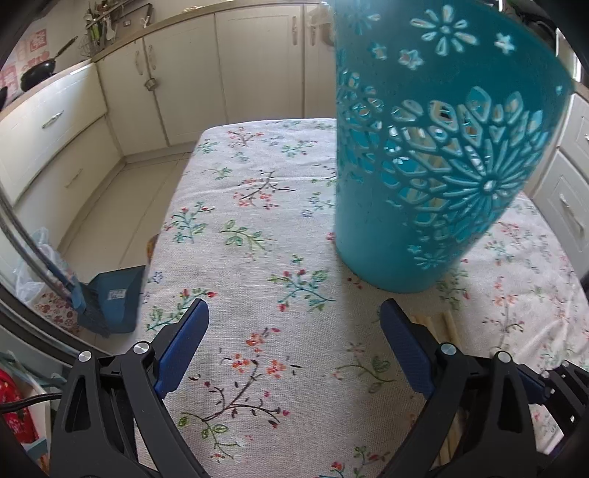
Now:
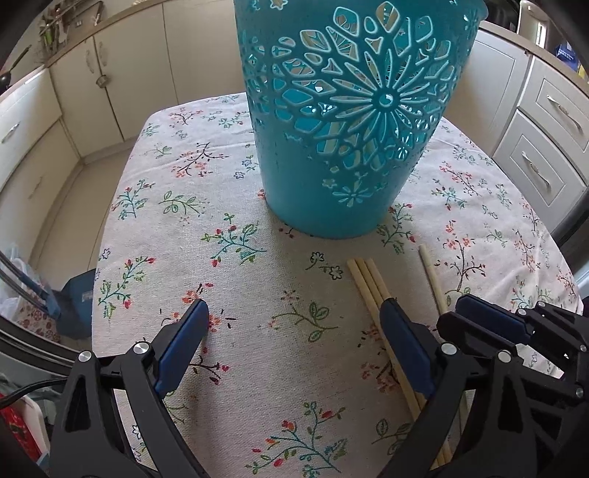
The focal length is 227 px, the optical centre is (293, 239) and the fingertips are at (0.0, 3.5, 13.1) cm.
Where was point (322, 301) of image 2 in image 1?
[384, 355]
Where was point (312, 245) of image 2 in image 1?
[379, 298]
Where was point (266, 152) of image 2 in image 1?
[356, 206]
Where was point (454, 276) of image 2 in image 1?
[497, 333]
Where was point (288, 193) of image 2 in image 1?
[367, 249]
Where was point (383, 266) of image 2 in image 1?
[439, 323]
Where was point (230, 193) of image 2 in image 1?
[298, 233]
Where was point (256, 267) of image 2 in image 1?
[324, 316]
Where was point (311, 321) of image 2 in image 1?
[373, 374]
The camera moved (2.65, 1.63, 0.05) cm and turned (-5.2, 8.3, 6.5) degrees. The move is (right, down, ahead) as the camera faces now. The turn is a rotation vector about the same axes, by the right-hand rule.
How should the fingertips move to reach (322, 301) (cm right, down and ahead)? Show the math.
Match in image 1: (384, 355)
Lens distortion: too large to triangulate
Depth ≈ 12.3 cm
Right of the camera = (x - centre x) · depth / focal length = (322 - 293) · 12.3 / 227 = 1.6 cm
Down from the camera = (y - centre y) · depth / focal length = (301 - 239) · 12.3 / 227 = 3.4 cm
Offset = (right, down, depth) - fingertips = (1.6, 3.4, 12.3) - (0.0, 3.5, 13.1) = (1.6, -0.1, -0.8) cm
Would closing now pinch that exact spot? yes
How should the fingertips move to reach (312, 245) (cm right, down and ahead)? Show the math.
Match in image 1: (379, 298)
Lens distortion: too large to triangulate
Depth ≈ 14.5 cm
Right of the camera = (x - centre x) · depth / focal length = (312 - 293) · 14.5 / 227 = 1.2 cm
Down from the camera = (y - centre y) · depth / focal length = (245 - 239) · 14.5 / 227 = 0.4 cm
Offset = (right, down, depth) - fingertips = (1.2, 0.4, 14.5) - (0.0, 3.5, 13.1) = (1.2, -3.1, 1.4) cm
Would closing now pinch that exact spot? no
